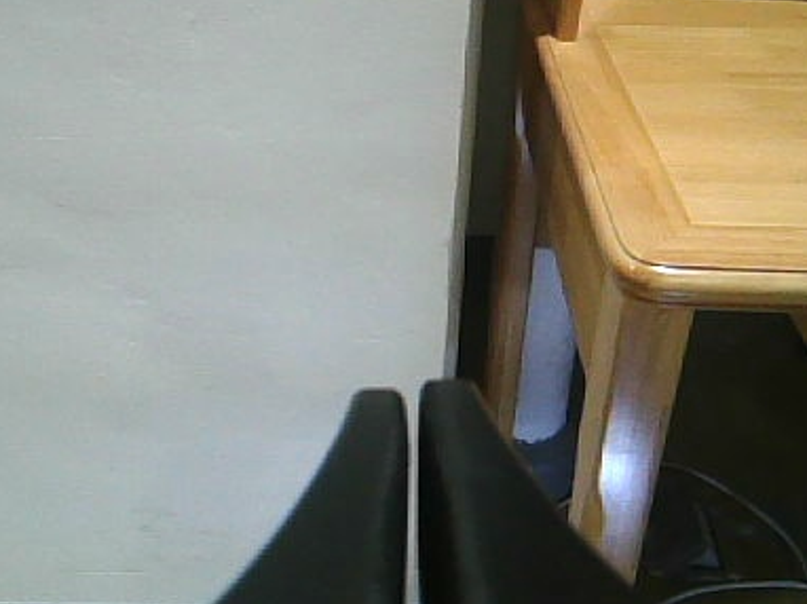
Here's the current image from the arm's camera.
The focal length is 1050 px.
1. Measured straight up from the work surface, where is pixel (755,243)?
0.0 cm
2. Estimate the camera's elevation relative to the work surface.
29.5 cm
